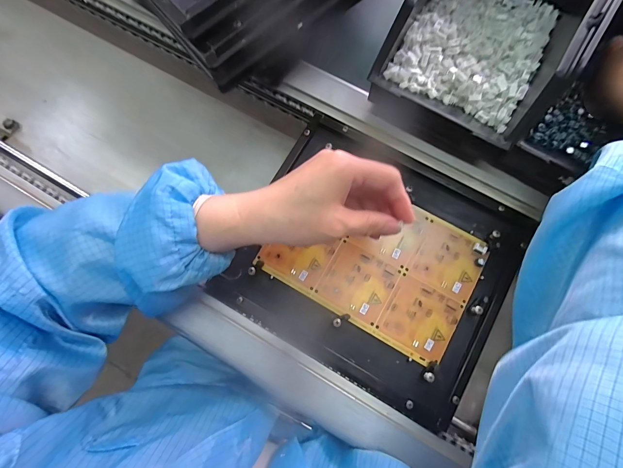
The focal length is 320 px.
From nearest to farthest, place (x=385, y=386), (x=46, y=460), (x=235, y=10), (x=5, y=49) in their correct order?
(x=46, y=460), (x=235, y=10), (x=385, y=386), (x=5, y=49)

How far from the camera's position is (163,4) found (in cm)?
25.9

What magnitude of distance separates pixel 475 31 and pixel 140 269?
0.397m

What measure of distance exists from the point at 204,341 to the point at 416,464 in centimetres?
22.0

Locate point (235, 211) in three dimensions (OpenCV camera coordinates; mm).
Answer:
(-54, -16, 227)

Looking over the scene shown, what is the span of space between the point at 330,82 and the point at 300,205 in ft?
0.744

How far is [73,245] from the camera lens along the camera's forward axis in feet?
0.736

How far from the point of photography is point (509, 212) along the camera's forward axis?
0.334 meters

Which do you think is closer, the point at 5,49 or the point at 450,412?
the point at 450,412

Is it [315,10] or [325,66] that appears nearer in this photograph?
[315,10]

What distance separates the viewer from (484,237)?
0.338m

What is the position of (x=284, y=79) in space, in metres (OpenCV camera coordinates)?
(-0.032, -0.182, 0.375)

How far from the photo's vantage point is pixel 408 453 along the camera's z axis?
0.912 feet

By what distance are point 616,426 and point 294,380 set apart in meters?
0.240

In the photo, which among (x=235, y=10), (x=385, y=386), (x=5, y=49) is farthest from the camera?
(x=5, y=49)

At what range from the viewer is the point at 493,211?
340 millimetres

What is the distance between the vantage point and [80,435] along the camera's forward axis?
222 millimetres

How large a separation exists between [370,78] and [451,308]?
0.245 m

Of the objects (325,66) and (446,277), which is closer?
(446,277)

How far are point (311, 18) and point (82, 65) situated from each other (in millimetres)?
517

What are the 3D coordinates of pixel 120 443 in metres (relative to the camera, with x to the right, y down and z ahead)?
(-0.136, 0.149, 0.225)

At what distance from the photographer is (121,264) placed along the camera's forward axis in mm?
223

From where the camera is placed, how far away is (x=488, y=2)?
38.4 cm
